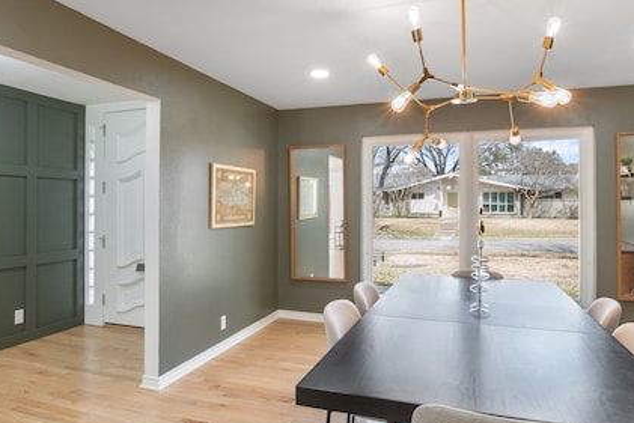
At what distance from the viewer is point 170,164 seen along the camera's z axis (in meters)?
3.31

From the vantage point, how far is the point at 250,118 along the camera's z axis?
14.8ft

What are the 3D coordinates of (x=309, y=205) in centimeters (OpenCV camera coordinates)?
(-10, -8, 518)

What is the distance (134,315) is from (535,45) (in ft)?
15.0

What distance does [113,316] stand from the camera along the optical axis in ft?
16.0

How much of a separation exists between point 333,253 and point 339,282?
33cm

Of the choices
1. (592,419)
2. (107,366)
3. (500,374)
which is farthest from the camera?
(107,366)

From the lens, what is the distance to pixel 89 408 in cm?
290

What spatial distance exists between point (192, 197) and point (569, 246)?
3.70 meters

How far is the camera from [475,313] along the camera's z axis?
97.8 inches

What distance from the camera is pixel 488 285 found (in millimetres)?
3289

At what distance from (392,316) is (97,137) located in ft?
13.2

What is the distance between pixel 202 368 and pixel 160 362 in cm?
52

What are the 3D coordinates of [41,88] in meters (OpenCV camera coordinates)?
(-2.70, -1.21, 4.07)

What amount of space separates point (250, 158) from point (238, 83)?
0.87 metres

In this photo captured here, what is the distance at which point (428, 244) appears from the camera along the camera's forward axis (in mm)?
4778

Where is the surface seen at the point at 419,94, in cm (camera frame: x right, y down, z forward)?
(103, -120, 435)

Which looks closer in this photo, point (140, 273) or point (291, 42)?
point (291, 42)

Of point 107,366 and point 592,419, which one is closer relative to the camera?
point 592,419

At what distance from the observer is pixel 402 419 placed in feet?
4.59

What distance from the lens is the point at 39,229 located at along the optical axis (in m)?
4.35

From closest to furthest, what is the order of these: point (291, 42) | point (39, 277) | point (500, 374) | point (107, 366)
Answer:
point (500, 374)
point (291, 42)
point (107, 366)
point (39, 277)
